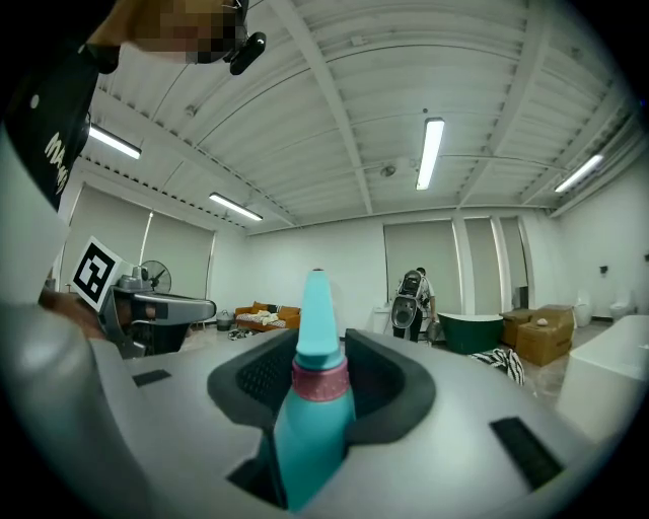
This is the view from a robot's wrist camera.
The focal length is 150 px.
(1) Let me know the depth of the spot at pixel column 340, row 271. Give it in centimetres. Just the number.
Solution: 329
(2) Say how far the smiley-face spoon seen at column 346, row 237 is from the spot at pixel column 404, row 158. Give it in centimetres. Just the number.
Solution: Smiley-face spoon not found
(3) Find the orange sofa. Give the pixel, then the depth in centimetres.
Solution: column 288, row 313, 320 centimeters
(4) Where in the image can you see a person?
Solution: column 415, row 329
(5) Find which of the spot at pixel column 377, row 232 and the spot at pixel column 411, row 181 lies farther from the camera.
Solution: spot at pixel column 377, row 232
